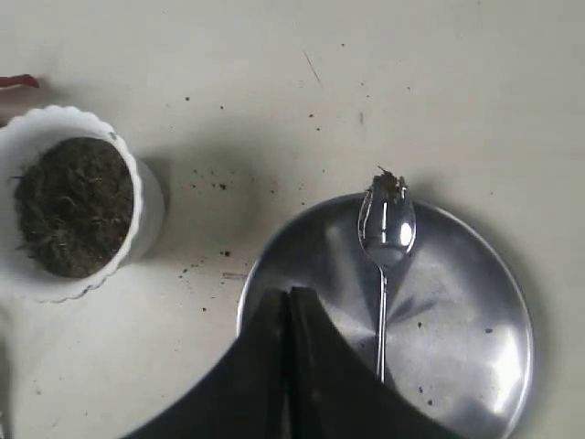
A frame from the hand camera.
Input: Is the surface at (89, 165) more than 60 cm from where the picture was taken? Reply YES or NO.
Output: NO.
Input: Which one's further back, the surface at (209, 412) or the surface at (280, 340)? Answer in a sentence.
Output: The surface at (280, 340) is the more distant one.
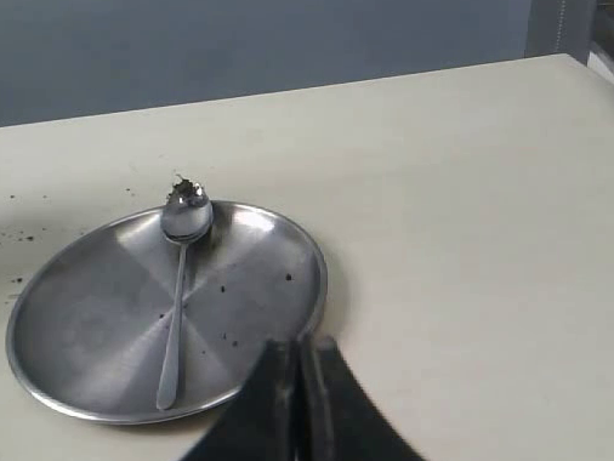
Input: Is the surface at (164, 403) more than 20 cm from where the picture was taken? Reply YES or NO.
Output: YES.
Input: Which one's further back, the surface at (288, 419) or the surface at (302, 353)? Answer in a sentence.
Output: The surface at (302, 353) is the more distant one.
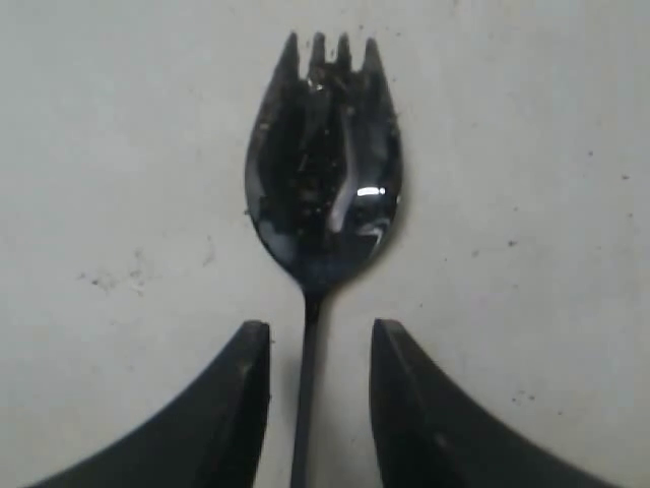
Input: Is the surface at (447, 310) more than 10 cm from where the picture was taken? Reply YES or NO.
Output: YES.
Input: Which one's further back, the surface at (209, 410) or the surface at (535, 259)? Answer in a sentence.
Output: The surface at (535, 259) is the more distant one.
